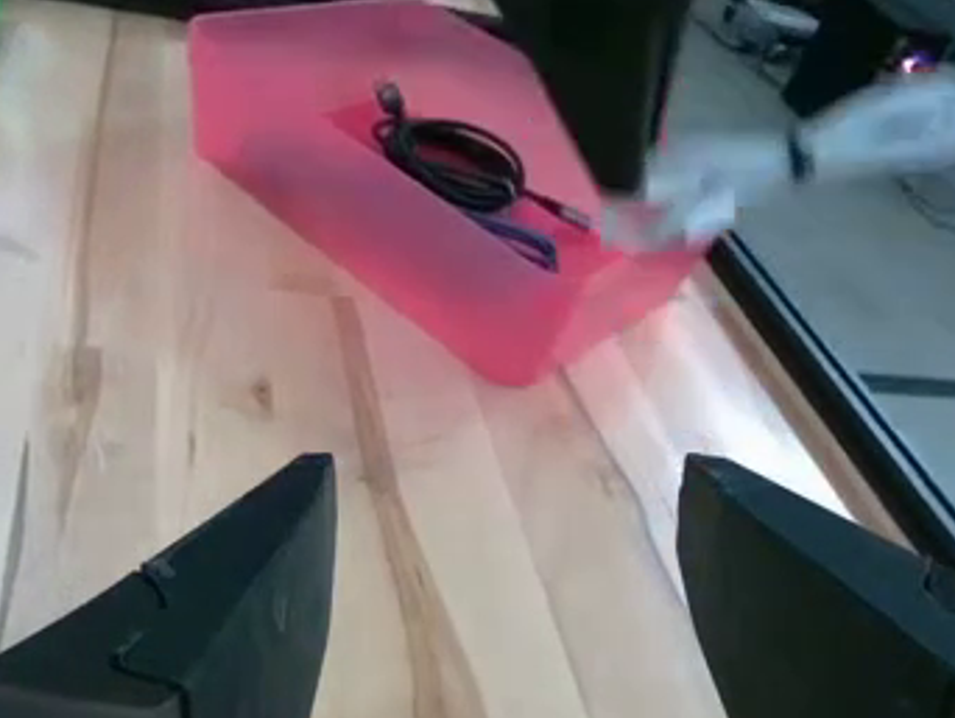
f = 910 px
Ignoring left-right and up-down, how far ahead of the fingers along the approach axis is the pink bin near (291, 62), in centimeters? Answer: 42.4 centimeters.
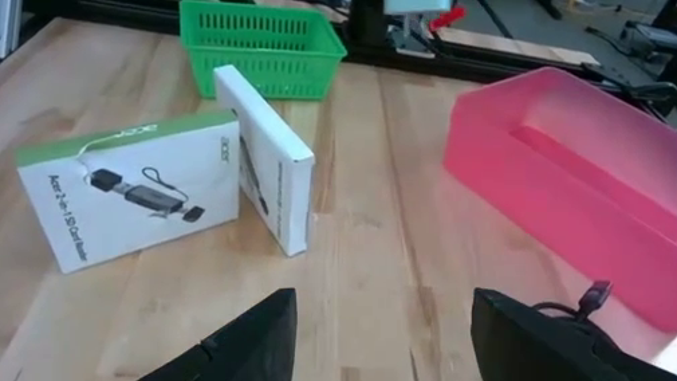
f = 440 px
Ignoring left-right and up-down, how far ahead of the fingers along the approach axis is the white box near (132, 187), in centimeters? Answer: 14.5 centimeters.
